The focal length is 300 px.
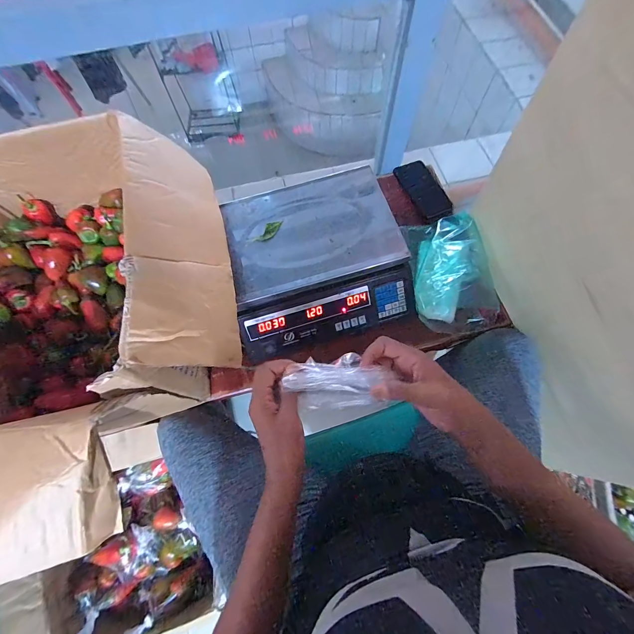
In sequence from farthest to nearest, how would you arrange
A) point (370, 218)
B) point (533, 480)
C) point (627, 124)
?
1. point (370, 218)
2. point (627, 124)
3. point (533, 480)

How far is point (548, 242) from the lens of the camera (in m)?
0.461

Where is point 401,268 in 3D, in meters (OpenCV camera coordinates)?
(0.158, -0.090, 0.557)

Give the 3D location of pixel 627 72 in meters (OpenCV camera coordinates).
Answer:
(0.318, -0.250, 0.307)

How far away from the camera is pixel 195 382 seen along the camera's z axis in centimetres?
50.9

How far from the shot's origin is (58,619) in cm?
56.7

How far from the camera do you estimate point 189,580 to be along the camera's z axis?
66.6 cm

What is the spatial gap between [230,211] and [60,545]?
54.2cm

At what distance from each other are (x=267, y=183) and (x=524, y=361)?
1058mm

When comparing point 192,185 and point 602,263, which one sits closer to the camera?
point 602,263

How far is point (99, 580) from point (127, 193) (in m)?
0.798

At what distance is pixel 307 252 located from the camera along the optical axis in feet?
1.849

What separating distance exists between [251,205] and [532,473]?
1.943 feet

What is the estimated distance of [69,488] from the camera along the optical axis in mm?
310

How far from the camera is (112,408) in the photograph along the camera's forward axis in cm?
34.2

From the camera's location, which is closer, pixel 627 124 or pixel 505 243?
pixel 627 124

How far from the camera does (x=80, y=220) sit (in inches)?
23.84

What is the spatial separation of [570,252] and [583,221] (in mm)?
49

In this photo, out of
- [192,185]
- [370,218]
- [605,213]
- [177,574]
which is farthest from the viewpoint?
[177,574]

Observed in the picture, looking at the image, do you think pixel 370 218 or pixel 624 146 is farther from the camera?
pixel 370 218

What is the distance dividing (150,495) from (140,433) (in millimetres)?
159

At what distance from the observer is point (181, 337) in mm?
382

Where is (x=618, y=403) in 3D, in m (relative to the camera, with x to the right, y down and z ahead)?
(0.422, 0.122, 0.420)
